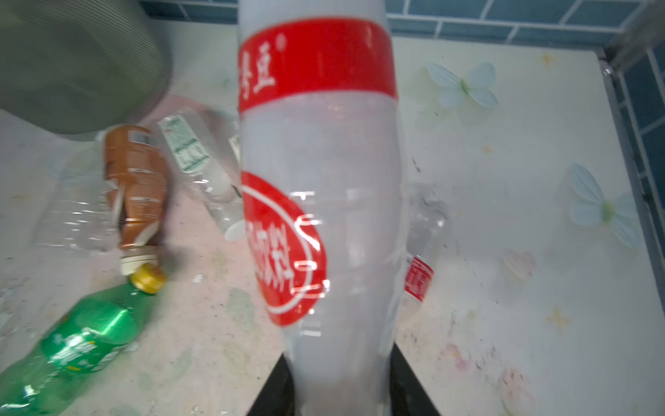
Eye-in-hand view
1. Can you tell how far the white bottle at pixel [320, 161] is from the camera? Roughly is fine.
5 centimetres
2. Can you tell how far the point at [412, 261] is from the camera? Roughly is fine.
23 centimetres
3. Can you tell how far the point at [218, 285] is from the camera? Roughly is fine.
28 centimetres
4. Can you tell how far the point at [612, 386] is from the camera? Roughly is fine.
25 centimetres
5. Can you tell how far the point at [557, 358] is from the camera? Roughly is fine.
25 centimetres
